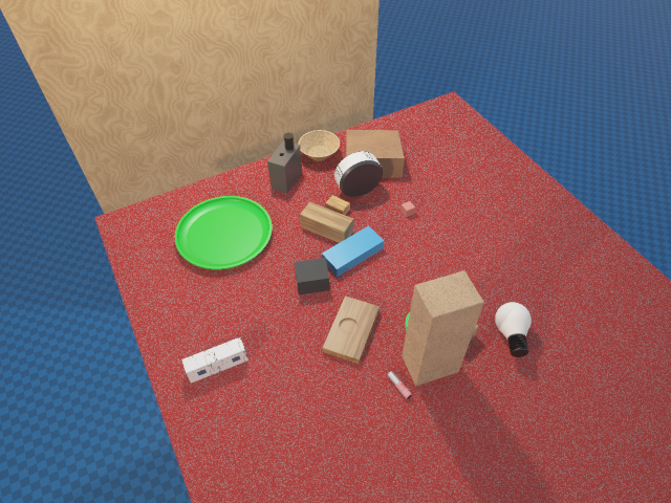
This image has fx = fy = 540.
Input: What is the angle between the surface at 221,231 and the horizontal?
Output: Approximately 0°.
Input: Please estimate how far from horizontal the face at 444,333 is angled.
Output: Approximately 90°.
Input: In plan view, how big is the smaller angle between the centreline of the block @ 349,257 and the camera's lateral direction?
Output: Approximately 37°.
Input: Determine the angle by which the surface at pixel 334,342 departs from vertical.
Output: Approximately 90°.
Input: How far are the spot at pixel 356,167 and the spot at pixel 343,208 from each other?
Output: Approximately 77 mm.
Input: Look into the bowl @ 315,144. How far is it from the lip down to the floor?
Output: Approximately 24 mm.
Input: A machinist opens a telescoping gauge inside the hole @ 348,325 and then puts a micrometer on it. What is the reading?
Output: Approximately 29 mm.
